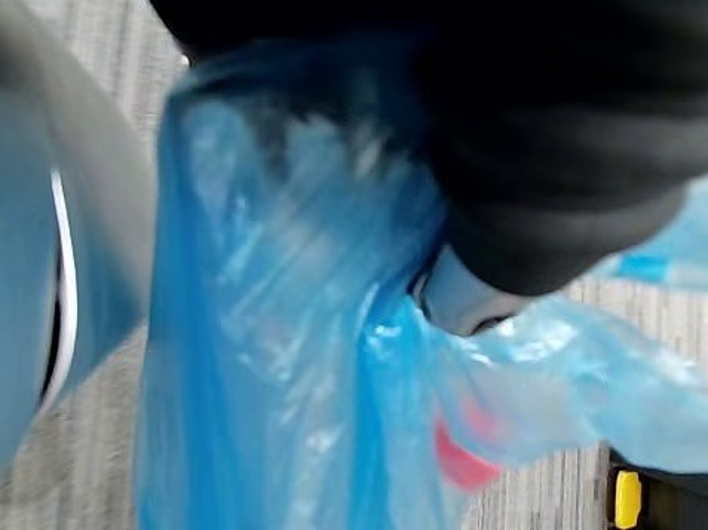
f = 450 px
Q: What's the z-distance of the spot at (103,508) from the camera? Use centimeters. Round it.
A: 55 cm
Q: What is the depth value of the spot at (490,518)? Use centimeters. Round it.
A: 83 cm
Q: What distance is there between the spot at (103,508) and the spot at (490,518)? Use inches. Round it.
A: 26 in
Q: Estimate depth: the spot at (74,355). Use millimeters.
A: 166 mm
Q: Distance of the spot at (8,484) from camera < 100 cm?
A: Yes
